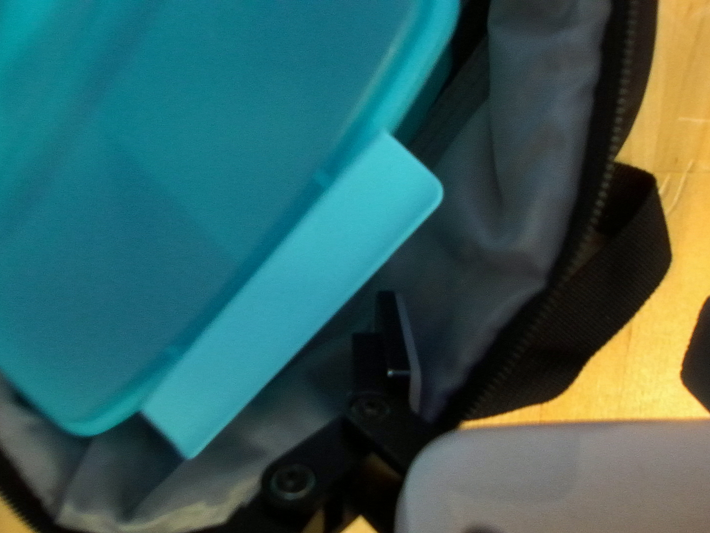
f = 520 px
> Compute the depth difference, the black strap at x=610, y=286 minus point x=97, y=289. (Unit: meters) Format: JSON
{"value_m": 0.038}
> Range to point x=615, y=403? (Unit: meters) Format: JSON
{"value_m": 0.206}
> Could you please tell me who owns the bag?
Sorry, I can't tell from the photo.
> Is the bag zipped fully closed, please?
No, the bag is open.
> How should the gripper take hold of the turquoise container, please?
Please grip it gently by its sides rather than by the clip, so that the lid doesn't come open.
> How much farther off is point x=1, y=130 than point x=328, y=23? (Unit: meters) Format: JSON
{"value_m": 0.027}
